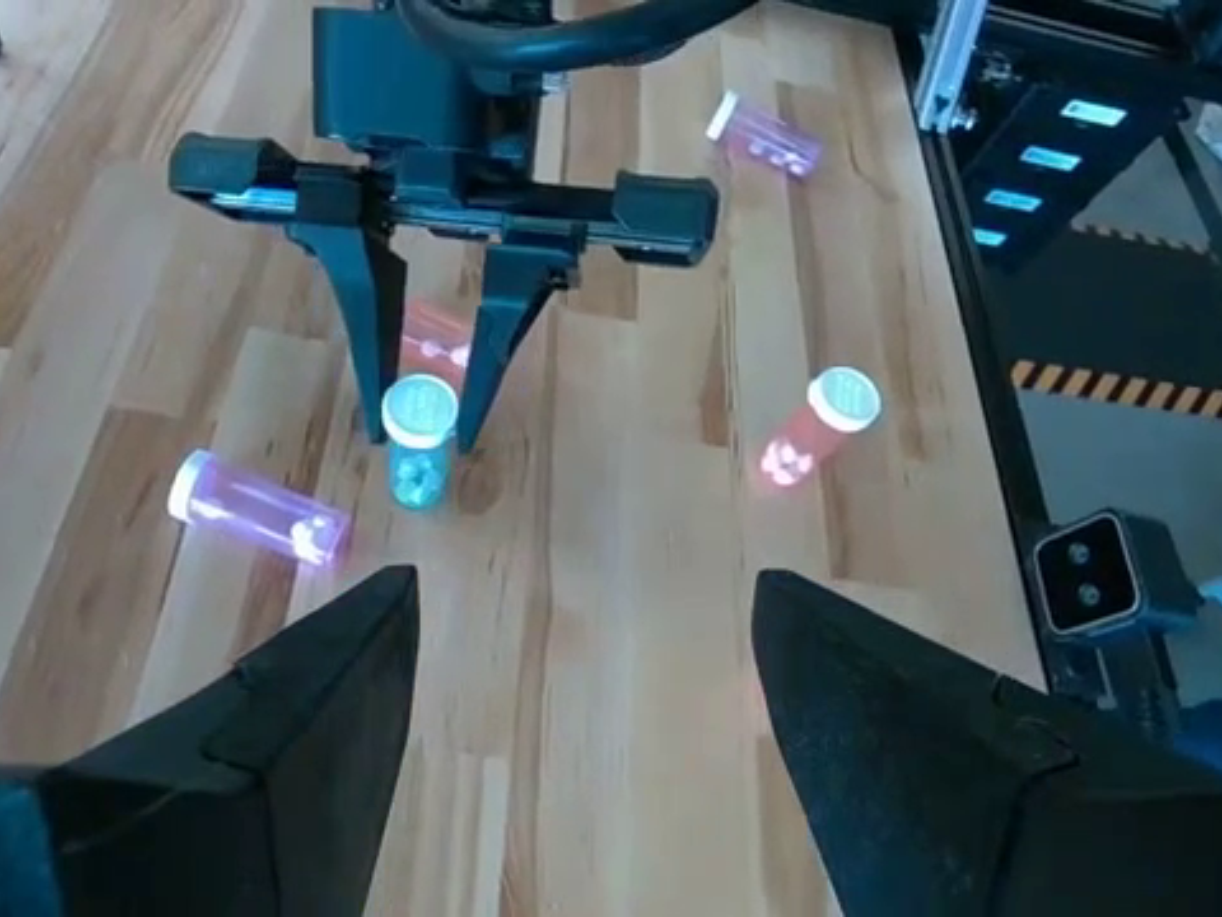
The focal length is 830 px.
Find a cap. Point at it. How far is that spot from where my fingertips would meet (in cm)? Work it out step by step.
Where the fingertips would meet: pixel (603, 609), depth: about 11.0 cm
Cap: pixel (423, 403), depth: about 28.9 cm
Ahead = object depth - fingertip depth = 28.9 - 11.0 = 17.9 cm
Right of the fingertips: about -4.6 cm
Down from the fingertips: about -4.1 cm
Total distance = sqrt(ahead^2 + right^2 + down^2) = sqrt(17.9^2 + (-4.6)^2 + (-4.1)^2) = 18.9 cm
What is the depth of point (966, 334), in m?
0.442
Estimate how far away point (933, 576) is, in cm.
36.5
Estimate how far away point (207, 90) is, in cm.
42.7
